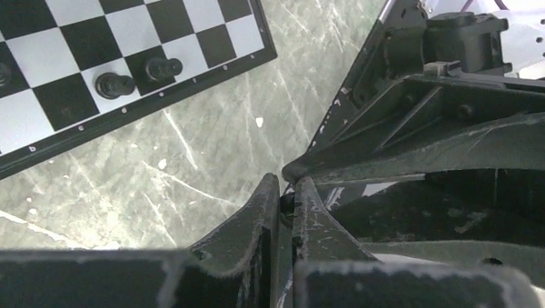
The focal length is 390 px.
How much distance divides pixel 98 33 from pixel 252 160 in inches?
7.14

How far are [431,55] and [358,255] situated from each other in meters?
0.437

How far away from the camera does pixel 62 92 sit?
27.7cm

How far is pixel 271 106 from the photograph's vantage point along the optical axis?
0.408 m

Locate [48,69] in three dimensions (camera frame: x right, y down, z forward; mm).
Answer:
(-148, -56, 270)

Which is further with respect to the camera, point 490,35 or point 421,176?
point 490,35

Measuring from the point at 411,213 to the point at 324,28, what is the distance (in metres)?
0.317

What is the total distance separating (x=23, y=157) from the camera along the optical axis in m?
0.269

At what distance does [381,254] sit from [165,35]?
241 mm

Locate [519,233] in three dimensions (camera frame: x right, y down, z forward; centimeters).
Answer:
(9.9, 3.2, 15.1)

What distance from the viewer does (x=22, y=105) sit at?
26.4 centimetres

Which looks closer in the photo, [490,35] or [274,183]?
[274,183]

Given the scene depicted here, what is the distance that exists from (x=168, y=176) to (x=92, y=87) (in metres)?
0.098

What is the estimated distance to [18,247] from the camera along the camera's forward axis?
297mm

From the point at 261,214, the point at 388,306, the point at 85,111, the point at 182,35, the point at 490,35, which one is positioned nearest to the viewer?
the point at 388,306

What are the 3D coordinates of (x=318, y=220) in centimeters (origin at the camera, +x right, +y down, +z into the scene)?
(1.2, 1.6, 9.7)

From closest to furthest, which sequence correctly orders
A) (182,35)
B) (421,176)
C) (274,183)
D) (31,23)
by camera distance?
(274,183) → (421,176) → (31,23) → (182,35)

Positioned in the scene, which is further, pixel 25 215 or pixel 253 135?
pixel 253 135

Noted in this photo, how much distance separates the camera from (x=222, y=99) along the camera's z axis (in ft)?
1.220

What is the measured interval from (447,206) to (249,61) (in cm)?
24.3

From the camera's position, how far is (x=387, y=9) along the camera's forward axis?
0.504 meters

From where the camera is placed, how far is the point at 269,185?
0.129 m

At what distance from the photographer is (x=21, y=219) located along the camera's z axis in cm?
28.7
